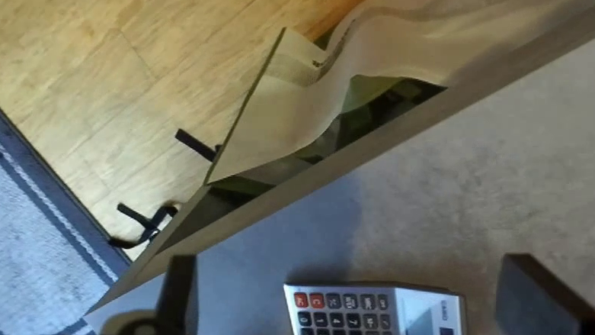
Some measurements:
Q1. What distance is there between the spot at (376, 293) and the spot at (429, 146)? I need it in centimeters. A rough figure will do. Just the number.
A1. 12

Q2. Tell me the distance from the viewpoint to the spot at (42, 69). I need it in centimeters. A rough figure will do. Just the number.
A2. 138

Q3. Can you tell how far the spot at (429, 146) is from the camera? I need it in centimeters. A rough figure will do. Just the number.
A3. 41

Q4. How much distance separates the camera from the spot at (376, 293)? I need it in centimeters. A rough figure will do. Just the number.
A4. 44

